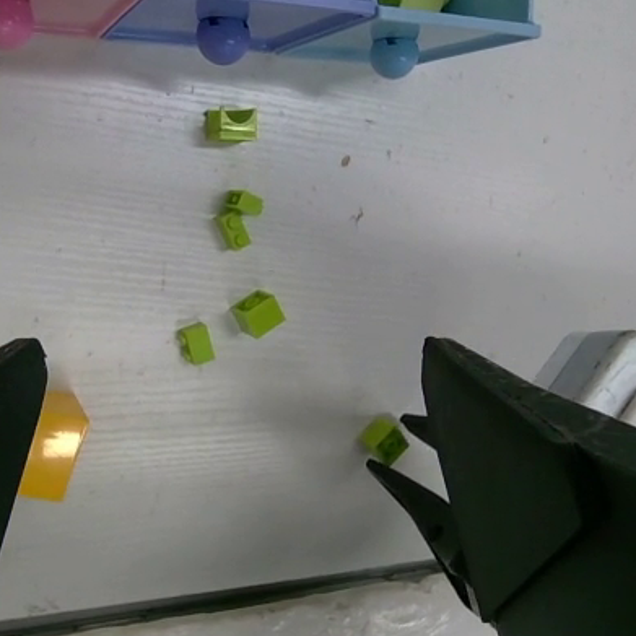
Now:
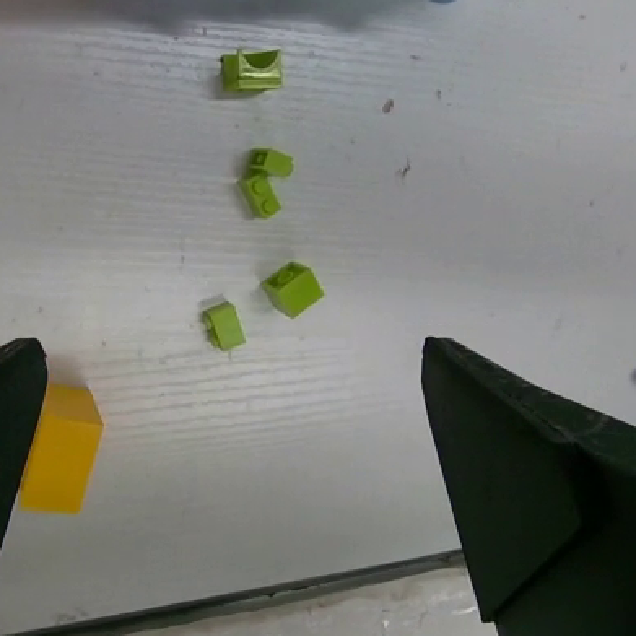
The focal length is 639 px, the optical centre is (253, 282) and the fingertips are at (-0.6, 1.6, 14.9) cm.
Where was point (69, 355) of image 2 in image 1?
[58, 363]
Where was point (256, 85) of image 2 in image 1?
[234, 137]
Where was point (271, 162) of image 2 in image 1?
[244, 202]
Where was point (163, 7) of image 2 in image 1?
[159, 67]
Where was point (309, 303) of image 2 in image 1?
[272, 326]
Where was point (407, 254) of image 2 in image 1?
[359, 289]
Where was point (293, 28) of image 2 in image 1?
[267, 91]
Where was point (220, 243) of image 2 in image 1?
[196, 270]
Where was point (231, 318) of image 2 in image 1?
[203, 336]
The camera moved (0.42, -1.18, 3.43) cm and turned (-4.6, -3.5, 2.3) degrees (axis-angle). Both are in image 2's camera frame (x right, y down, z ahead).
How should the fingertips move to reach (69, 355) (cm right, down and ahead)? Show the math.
Same point in image 1: (58, 363)
Lens distortion: small
Without the rotation = (58, 363) rotated by (4.6, 3.5, -2.3) degrees = (103, 317)
Disparity in y = 317 − 355 = -38 px
Pixels from centre = 317 − 282 = 35 px
Depth = (focal length × move down − pixels from centre × move ahead) / disparity = (639 × (-1.18) − 35 × 3.43) / (-38) = (-754.02 − 120.05) / (-38) = -874.07 / (-38) = 23.0 cm
Right of the camera = (x − centre x) × depth / focal length = (69 − 253) × 23.0 / 639 = -6.6 cm
Down from the camera = (y − centre y) × depth / focal length = (355 − 282) × 23.0 / 639 = 2.6 cm
From the fingertips = (right, down, depth) − fingertips = (-6.6, 2.6, 23.0) − (-0.6, 1.6, 14.9) = (-6.0, 1.0, 8.1) cm
Between the fingers? no
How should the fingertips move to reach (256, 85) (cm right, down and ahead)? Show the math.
Same point in image 1: (234, 137)
Lens distortion: small
Without the rotation = (234, 137) rotated by (4.6, 3.5, -2.3) degrees = (266, 82)
Disparity in x = 266 − 256 = 10 px
Pixels from centre = 266 − 253 = 13 px
Depth = (focal length × move right − pixels from centre × move ahead) / disparity = (639 × 0.42 − 13 × 3.43) / 10 = (268.38 − 44.59) / 10 = 223.79 / 10 = 22.4 cm
Right of the camera = (x − centre x) × depth / focal length = (256 − 253) × 22.4 / 639 = 0.1 cm
Down from the camera = (y − centre y) × depth / focal length = (85 − 282) × 22.4 / 639 = -6.9 cm
From the fingertips = (right, down, depth) − fingertips = (0.1, -6.9, 22.4) − (-0.6, 1.6, 14.9) = (0.7, -8.5, 7.5) cm
Between the fingers? no
